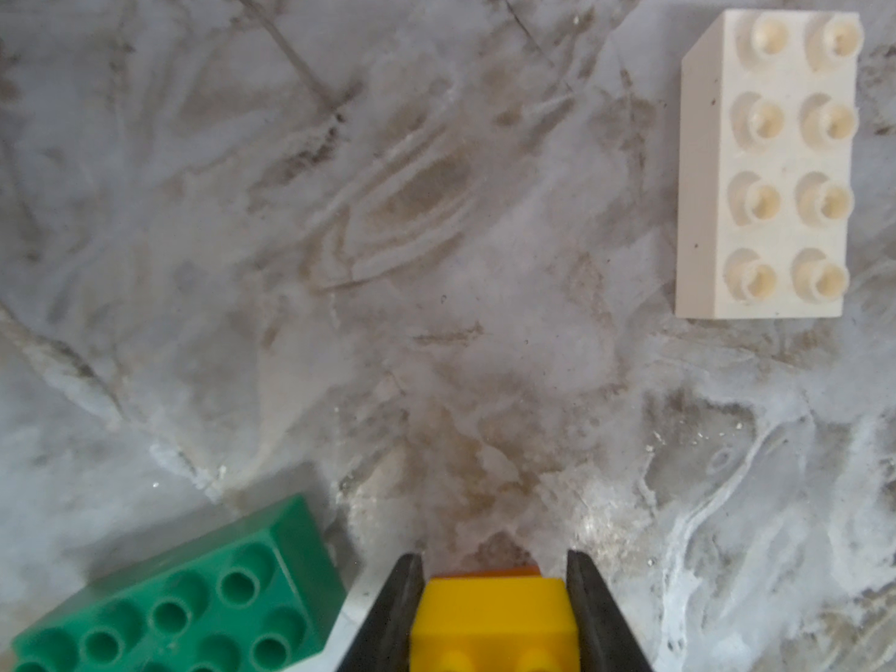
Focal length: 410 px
Question: Estimate the gripper-frame move that brings the fingertips to the green brick at pixel (221, 611). (Unit: millimetres)
Answer: 64 millimetres left, 7 millimetres down and 4 millimetres back

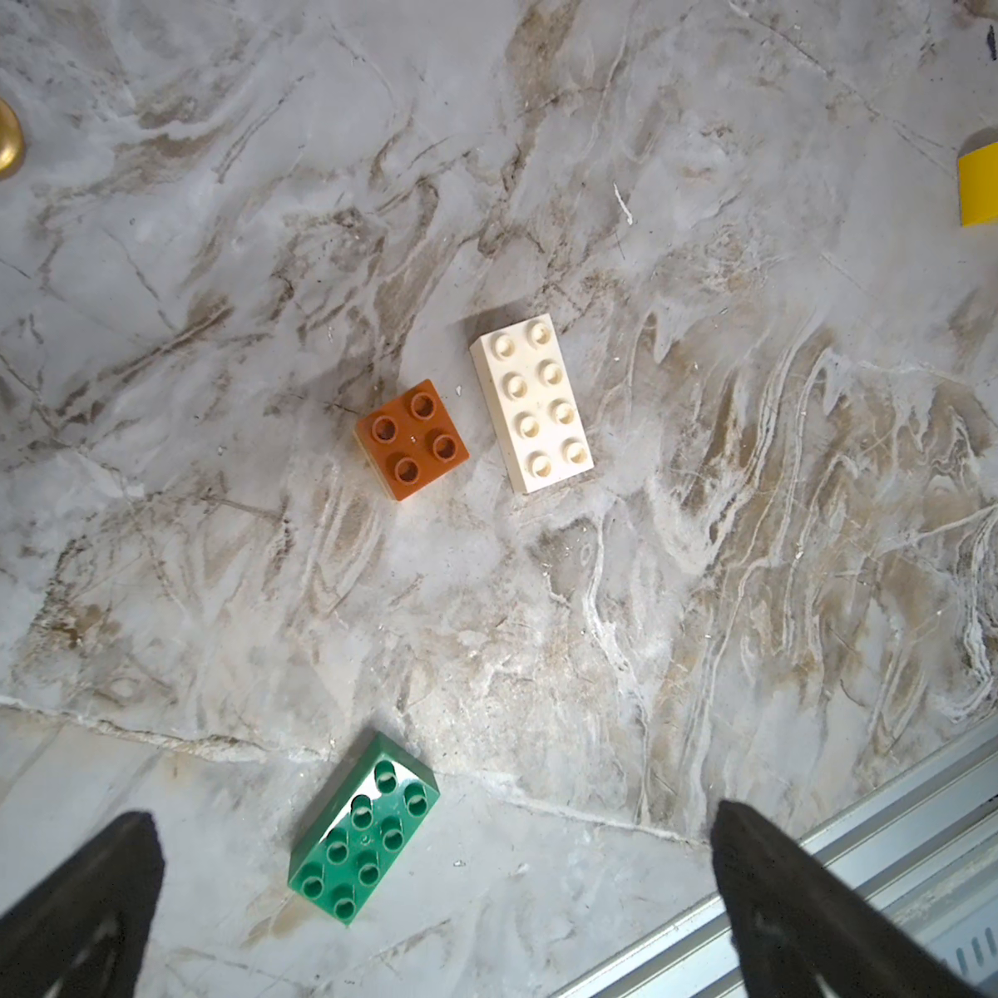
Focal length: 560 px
Question: Estimate the gripper-frame move that brings the fingertips to the green brick at pixel (353, 843). (Unit: millimetres)
Answer: 34 millimetres left, 128 millimetres down and 88 millimetres forward

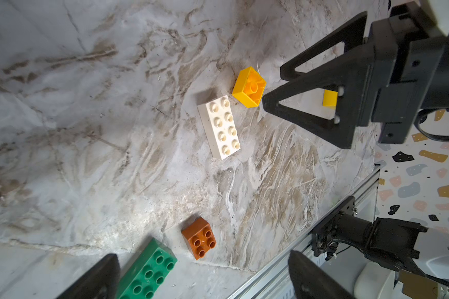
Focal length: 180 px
Question: Estimate the gripper-frame move that brings the fingertips to the green brick at pixel (141, 280). (Unit: millimetres)
Answer: 64 millimetres left, 95 millimetres down and 47 millimetres forward

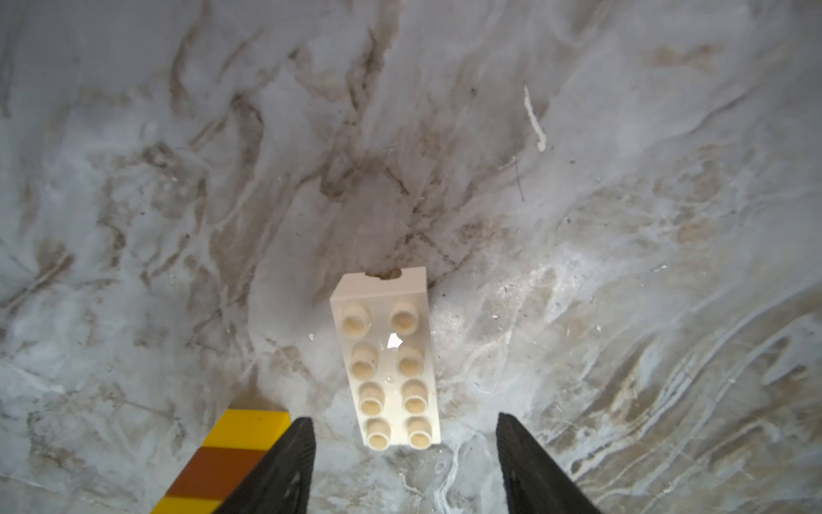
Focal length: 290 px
Question: Estimate the gripper-frame move that brings the fingertips to the white studded lego brick at pixel (381, 309). (Unit: millimetres)
Answer: 8 millimetres left, 34 millimetres up and 16 millimetres forward

